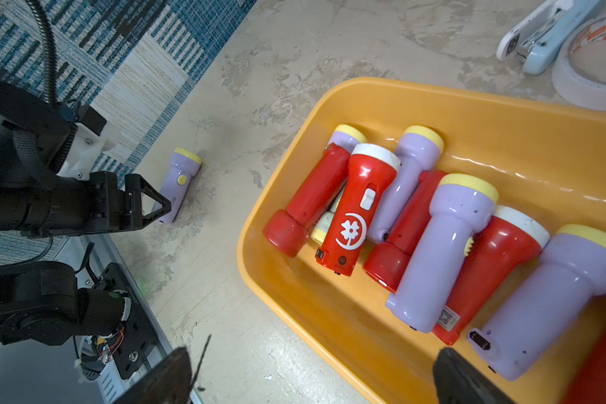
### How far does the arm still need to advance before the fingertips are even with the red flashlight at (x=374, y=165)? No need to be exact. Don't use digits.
seventeen centimetres

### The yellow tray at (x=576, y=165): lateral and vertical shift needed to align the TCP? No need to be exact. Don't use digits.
twenty-two centimetres to the right, three centimetres up

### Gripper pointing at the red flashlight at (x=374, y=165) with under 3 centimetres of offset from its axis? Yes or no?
no

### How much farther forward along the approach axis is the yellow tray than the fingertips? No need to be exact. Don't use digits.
fifteen centimetres

